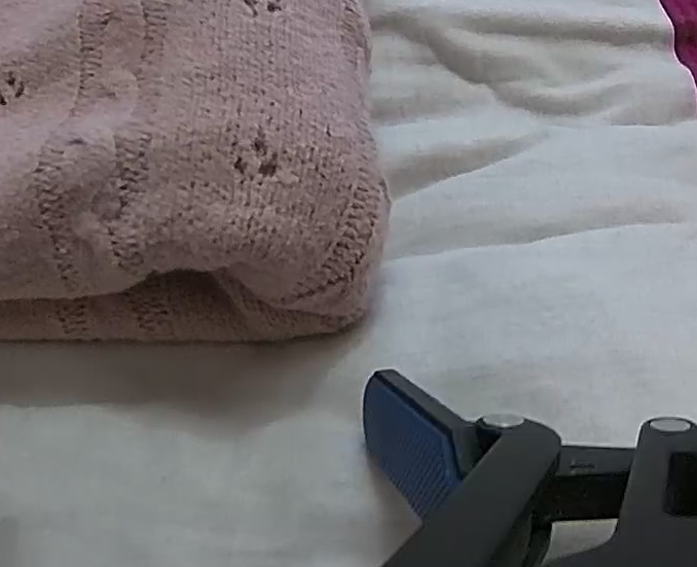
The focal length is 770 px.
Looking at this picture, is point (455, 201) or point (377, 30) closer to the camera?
point (455, 201)

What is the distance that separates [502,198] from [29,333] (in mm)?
127

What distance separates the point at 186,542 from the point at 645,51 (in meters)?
0.207

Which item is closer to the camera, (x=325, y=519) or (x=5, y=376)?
(x=325, y=519)

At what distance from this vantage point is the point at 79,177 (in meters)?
0.152

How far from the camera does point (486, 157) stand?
0.216 m

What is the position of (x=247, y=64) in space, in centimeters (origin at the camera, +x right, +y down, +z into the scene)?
(-2.1, -4.7, 15.7)

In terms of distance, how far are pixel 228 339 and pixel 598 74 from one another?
0.149 metres

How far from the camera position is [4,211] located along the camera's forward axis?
0.157 m

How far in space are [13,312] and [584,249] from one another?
0.139 metres

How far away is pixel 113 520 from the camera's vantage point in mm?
158

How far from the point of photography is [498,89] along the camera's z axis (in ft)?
0.773

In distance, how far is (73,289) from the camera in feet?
0.532

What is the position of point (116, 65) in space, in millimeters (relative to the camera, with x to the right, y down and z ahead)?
(-54, -52, 170)

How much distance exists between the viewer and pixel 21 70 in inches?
7.38

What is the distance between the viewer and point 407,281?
0.589 ft

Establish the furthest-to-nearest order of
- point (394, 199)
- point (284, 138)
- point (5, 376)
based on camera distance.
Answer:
point (394, 199) > point (5, 376) > point (284, 138)

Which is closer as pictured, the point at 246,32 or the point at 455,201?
the point at 246,32

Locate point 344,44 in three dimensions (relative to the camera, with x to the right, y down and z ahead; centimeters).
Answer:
(0.0, -5.6, 17.4)

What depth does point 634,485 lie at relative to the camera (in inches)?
3.30

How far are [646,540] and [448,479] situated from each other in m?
0.038

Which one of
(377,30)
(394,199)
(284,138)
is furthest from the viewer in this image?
(377,30)

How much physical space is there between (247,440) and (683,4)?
0.704ft
